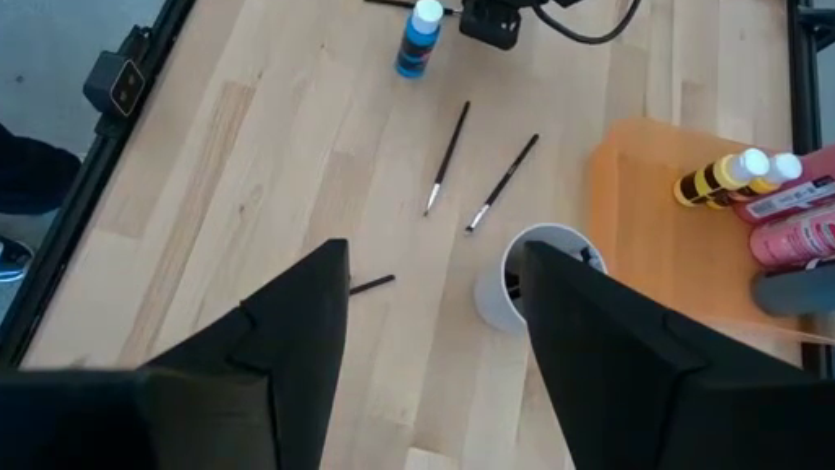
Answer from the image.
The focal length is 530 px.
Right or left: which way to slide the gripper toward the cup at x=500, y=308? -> Right.
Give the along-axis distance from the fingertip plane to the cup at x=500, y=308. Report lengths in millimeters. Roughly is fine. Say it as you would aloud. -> Two hundred sixty millimetres.
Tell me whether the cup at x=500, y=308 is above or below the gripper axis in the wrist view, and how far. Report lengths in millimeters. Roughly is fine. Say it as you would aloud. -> One hundred ninety-two millimetres down.
